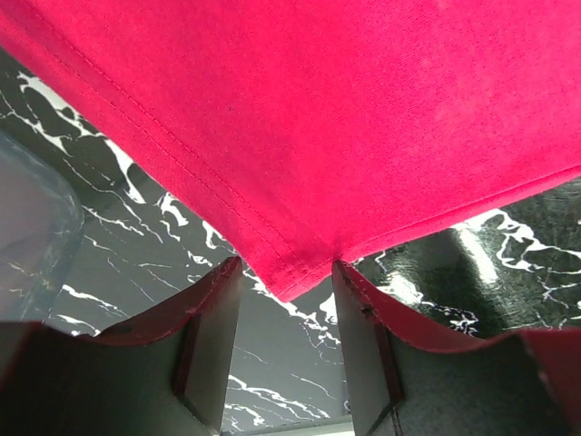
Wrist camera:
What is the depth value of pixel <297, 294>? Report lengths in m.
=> 0.173 m
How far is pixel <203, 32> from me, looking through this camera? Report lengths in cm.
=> 9.9 cm
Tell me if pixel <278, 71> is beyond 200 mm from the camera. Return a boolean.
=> false
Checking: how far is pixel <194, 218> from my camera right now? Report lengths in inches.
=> 6.0 in
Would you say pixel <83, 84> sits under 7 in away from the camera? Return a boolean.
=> true
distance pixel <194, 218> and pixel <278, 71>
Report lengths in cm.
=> 7.6 cm
